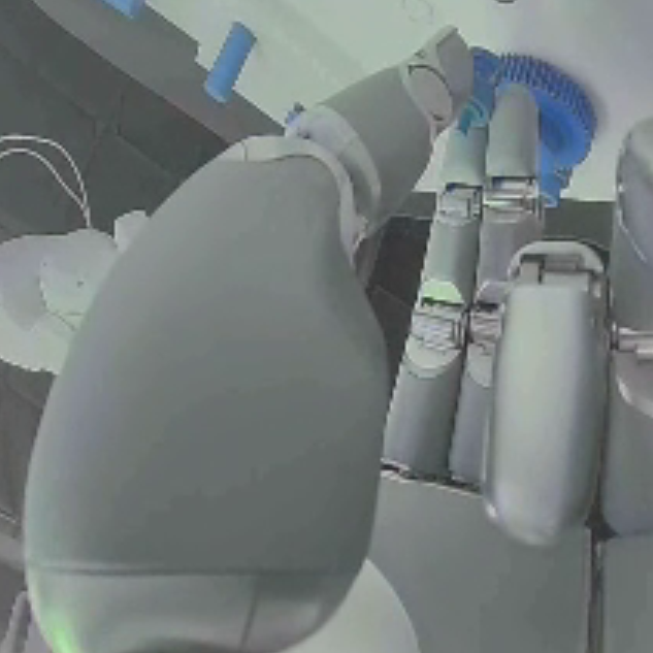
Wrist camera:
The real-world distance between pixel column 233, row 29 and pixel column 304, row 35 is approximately 48 millimetres.
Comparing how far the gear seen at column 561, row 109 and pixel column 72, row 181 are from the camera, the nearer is the gear seen at column 561, row 109.
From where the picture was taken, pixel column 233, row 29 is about 213 millimetres away.
